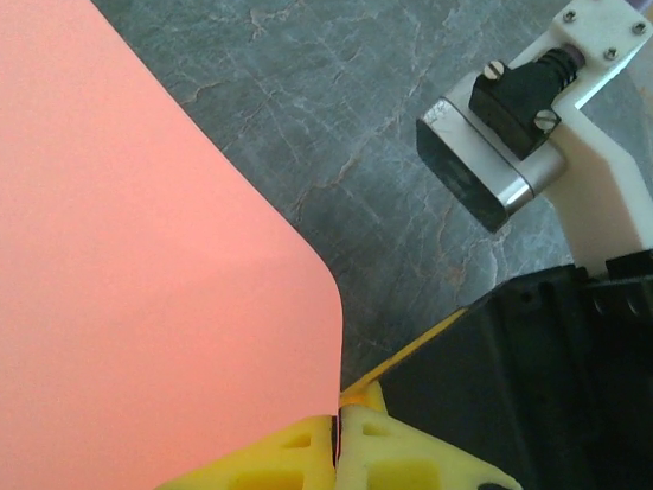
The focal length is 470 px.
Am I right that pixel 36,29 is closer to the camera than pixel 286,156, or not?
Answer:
Yes
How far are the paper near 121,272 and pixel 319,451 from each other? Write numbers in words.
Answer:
Ninety-one millimetres
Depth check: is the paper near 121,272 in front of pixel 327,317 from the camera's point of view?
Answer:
Yes
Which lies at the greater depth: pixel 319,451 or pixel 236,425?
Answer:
Pixel 236,425
